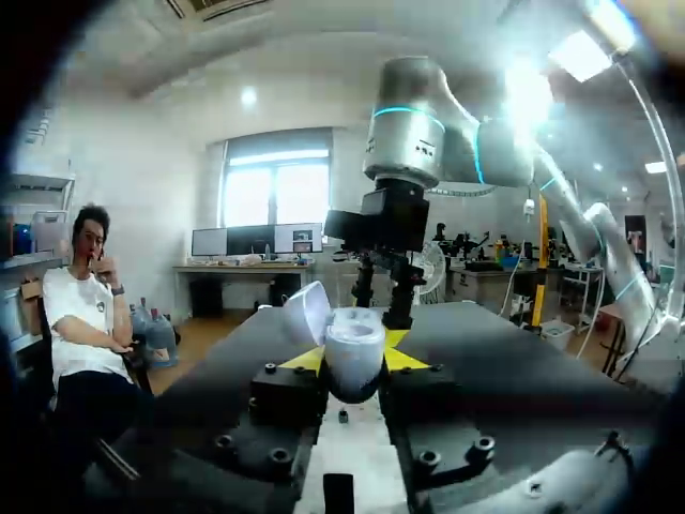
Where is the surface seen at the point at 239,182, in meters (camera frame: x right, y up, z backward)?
(-1.623, 1.139, -2.796)

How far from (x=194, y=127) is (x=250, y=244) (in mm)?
1831

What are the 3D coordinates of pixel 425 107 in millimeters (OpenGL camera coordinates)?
(84, 178, -205)

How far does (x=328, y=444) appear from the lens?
16.4 centimetres

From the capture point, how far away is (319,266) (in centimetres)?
261.2

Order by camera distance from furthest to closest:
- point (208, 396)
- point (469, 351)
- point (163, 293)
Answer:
point (163, 293)
point (469, 351)
point (208, 396)

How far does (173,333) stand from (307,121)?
277.3 centimetres

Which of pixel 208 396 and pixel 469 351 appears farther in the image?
pixel 469 351

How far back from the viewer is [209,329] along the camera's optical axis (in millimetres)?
2043

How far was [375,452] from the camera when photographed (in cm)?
15.4

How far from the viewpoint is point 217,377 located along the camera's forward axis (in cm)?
26.7

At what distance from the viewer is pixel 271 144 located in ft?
8.847

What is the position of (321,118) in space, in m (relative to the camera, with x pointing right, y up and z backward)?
(-0.392, 1.822, -2.422)

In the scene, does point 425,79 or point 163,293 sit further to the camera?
point 163,293

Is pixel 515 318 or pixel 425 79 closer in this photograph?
pixel 425 79

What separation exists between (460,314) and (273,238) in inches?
88.82

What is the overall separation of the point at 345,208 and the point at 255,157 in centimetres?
151.8

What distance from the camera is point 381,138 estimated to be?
0.736 ft

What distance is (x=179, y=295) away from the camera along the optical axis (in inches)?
84.90

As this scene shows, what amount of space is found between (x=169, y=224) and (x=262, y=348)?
103.14 inches

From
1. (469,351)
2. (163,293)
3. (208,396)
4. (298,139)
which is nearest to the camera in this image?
(208,396)

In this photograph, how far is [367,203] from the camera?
26.5 centimetres

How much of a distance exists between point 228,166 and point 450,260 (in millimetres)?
3155
